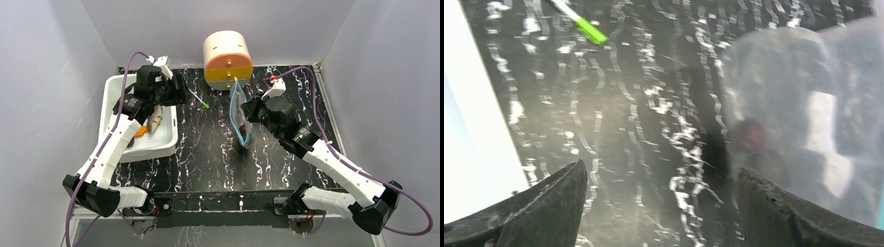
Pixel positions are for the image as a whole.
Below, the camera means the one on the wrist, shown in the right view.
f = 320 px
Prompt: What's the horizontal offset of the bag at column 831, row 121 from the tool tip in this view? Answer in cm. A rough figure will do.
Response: Best guess: 14 cm to the right.

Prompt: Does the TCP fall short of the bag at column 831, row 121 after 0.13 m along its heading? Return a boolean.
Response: False

